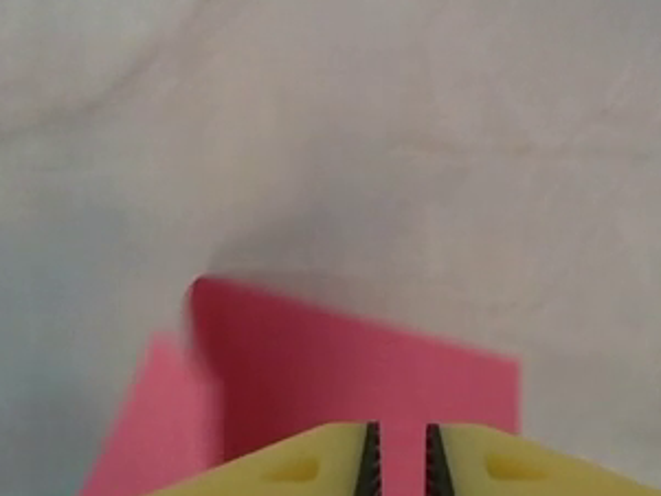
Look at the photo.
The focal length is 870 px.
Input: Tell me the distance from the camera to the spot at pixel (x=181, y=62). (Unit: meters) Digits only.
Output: 0.225
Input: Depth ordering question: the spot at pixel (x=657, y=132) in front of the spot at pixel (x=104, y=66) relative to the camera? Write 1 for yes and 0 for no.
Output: 1
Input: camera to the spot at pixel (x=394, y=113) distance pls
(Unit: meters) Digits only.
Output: 0.179
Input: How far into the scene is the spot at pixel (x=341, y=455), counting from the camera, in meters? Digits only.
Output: 0.083
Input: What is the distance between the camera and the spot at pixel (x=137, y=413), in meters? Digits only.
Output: 0.257
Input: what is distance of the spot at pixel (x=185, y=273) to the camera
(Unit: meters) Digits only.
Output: 0.237
